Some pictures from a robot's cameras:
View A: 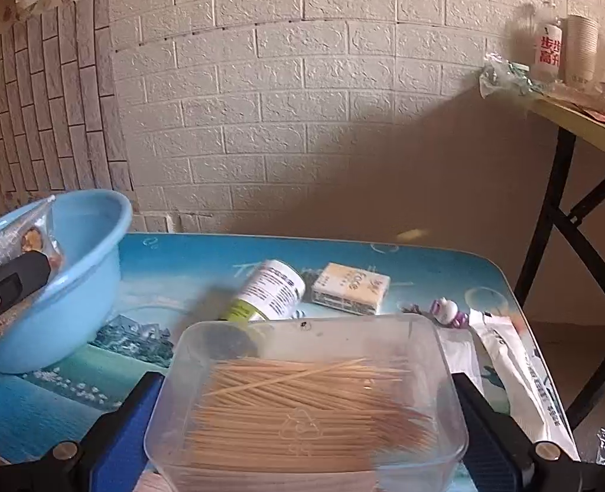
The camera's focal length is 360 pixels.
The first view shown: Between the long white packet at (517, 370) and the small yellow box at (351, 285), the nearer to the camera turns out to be the long white packet.
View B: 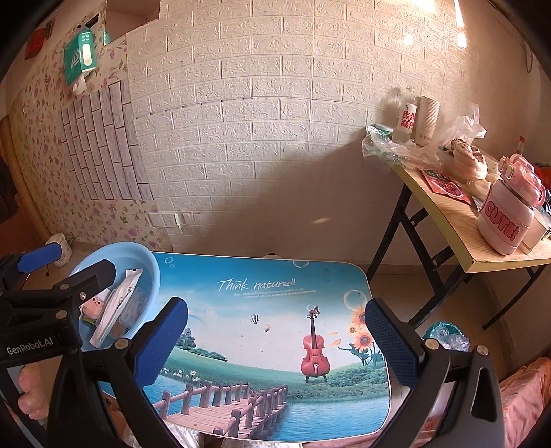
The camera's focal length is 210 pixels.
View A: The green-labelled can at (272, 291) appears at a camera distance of 0.286 m.
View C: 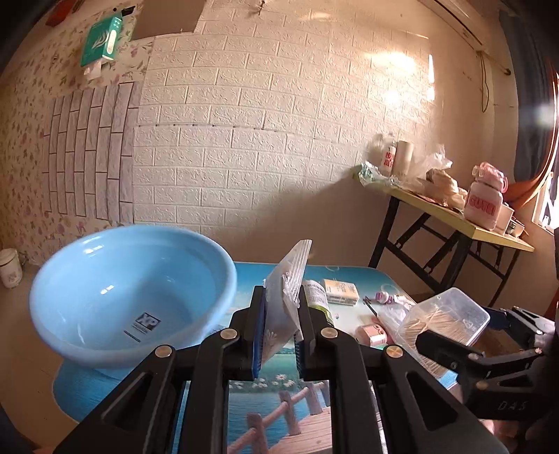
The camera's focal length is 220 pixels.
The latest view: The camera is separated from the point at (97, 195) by 0.675 m.
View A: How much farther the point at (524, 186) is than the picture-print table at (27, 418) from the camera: 0.546 m.
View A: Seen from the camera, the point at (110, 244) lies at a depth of 0.257 m.
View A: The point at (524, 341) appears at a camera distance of 0.281 m.
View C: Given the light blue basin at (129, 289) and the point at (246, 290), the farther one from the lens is the point at (246, 290).
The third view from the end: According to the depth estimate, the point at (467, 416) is 0.088 m from the camera.
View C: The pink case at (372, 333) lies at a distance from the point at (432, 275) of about 0.551 m.
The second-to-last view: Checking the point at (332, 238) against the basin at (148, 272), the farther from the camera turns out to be the point at (332, 238).
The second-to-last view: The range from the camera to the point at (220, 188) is 0.820 m.
